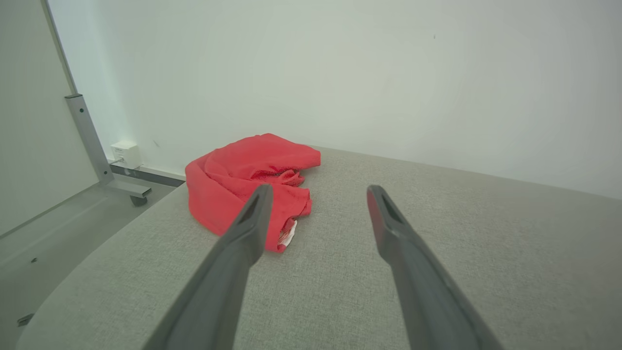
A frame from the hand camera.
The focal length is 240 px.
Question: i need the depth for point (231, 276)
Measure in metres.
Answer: The depth is 0.067 m.

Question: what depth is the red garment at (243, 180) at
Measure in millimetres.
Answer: 324 mm, roughly.

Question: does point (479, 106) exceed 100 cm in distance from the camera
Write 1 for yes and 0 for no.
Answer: 0

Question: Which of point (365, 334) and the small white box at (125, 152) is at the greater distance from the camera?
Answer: The small white box at (125, 152) is further away.

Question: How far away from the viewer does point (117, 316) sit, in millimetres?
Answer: About 201 mm.

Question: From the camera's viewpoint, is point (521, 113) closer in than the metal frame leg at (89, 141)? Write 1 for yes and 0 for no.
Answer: 1

